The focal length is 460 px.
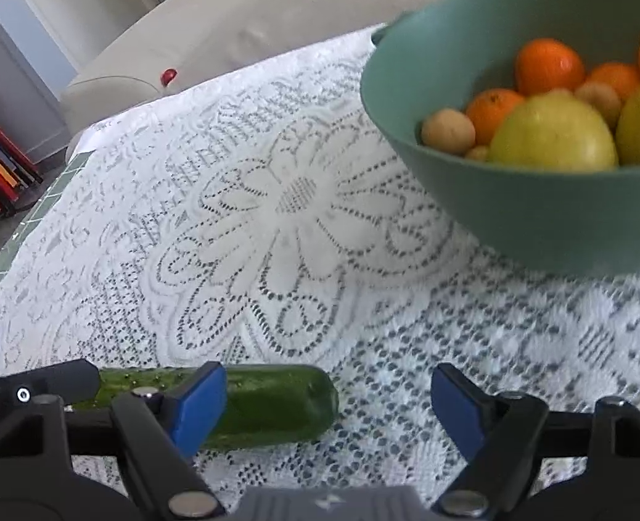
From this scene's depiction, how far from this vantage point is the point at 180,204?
378mm

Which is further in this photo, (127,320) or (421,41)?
(127,320)

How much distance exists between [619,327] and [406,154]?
0.356ft

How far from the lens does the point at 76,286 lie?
0.378 m

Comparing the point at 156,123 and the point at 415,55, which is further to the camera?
the point at 156,123

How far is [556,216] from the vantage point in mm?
126

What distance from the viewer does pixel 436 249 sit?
0.735 ft

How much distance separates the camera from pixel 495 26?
233 millimetres

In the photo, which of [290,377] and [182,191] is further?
[182,191]

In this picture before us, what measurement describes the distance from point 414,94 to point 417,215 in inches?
2.55

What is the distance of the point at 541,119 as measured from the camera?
15.8cm

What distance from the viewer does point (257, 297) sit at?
0.255 m

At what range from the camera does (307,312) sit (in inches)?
9.26

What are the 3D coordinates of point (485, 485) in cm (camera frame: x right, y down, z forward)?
(2.5, 3.4, 6.0)

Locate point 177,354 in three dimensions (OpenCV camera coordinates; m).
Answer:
(-0.084, 0.055, 0.259)

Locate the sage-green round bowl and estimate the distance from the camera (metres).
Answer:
(576, 210), 0.120 metres

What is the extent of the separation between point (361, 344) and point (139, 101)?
0.770 metres

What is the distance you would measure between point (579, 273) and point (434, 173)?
0.237ft
